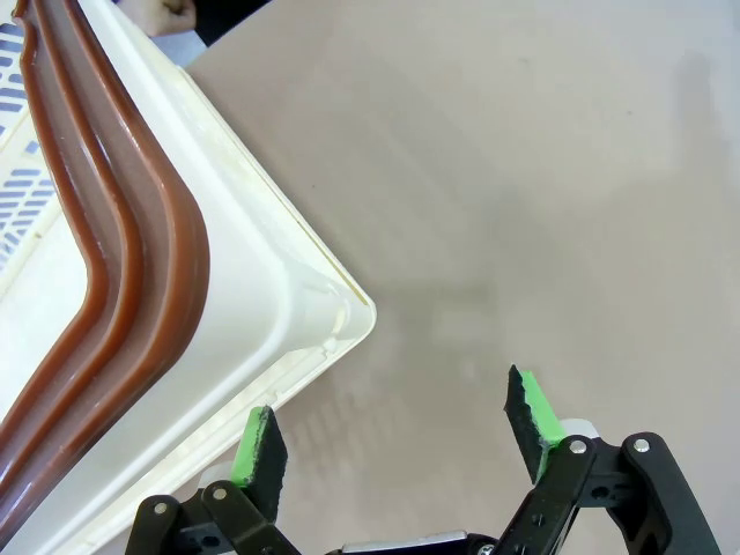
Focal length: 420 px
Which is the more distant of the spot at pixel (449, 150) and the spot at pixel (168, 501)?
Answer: the spot at pixel (449, 150)
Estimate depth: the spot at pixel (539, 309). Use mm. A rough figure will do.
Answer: 231mm
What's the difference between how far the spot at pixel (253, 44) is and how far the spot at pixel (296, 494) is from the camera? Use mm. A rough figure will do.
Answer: 37mm
